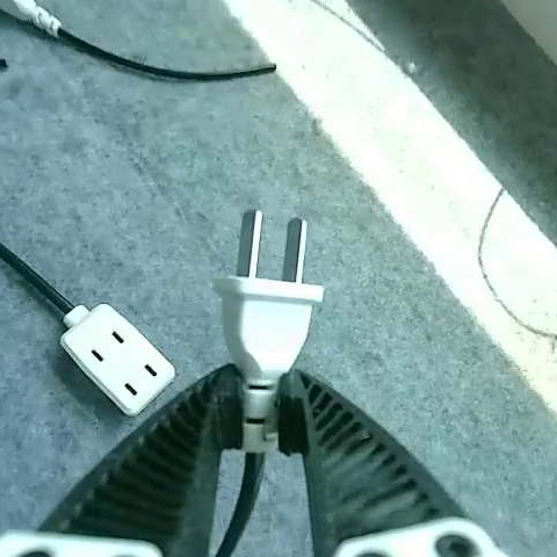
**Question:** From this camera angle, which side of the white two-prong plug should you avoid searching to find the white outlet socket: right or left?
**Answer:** right

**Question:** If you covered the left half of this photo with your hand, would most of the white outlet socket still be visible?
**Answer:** no

